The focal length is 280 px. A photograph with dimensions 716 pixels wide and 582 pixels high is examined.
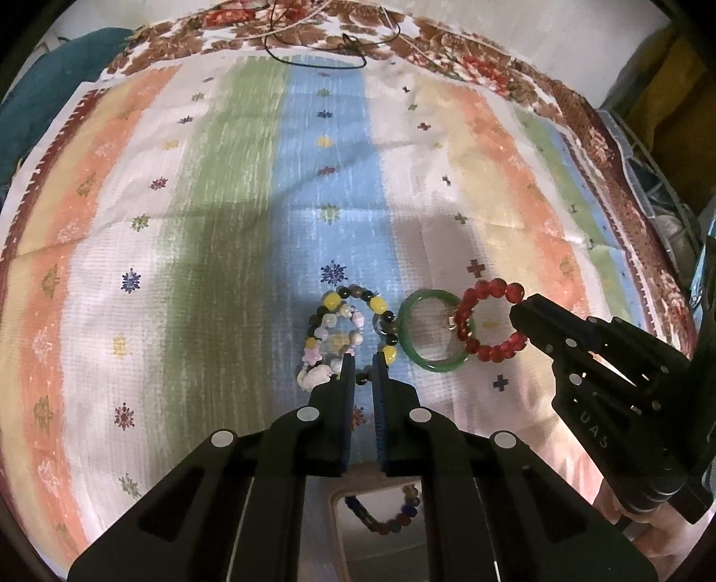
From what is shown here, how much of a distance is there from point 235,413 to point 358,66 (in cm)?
55.4

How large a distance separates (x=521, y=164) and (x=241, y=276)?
0.467 m

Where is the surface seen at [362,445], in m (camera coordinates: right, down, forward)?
(0.000, 0.114, 0.187)

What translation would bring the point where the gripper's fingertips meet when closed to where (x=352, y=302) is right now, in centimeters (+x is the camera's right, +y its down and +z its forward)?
(-0.8, -2.9, 9.5)

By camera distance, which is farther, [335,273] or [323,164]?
[323,164]

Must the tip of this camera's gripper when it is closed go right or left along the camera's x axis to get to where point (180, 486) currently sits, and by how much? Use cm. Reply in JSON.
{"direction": "left", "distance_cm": 4.8}

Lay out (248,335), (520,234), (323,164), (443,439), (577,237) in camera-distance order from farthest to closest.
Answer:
(577,237)
(520,234)
(323,164)
(248,335)
(443,439)

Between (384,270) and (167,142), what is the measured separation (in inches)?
12.02

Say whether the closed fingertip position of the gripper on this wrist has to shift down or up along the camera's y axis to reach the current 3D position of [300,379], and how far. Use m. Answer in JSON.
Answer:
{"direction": "down", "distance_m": 0.027}

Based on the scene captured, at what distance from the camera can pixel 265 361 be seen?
0.191 m

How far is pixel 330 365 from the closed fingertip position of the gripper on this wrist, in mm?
75

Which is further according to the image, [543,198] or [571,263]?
[543,198]

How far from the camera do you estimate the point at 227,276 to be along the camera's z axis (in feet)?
0.679

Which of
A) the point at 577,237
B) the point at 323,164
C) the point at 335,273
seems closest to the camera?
the point at 335,273

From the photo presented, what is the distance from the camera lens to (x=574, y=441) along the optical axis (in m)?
0.222

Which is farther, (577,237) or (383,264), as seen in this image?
(577,237)

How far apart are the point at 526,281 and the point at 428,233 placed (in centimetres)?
13.4

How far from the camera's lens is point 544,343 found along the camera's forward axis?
127mm

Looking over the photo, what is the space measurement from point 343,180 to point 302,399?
0.209 meters

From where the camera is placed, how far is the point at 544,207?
35.4 centimetres

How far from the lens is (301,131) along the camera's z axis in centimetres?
28.1

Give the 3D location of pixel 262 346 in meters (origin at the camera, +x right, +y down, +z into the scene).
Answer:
(-0.076, 0.039, 0.195)

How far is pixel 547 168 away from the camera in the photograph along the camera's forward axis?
0.420 m

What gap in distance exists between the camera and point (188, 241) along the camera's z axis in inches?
8.08

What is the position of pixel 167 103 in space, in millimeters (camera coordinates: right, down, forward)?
(-290, -286, 254)

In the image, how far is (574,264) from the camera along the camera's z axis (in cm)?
32.9

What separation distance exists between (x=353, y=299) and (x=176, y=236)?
17.2 cm
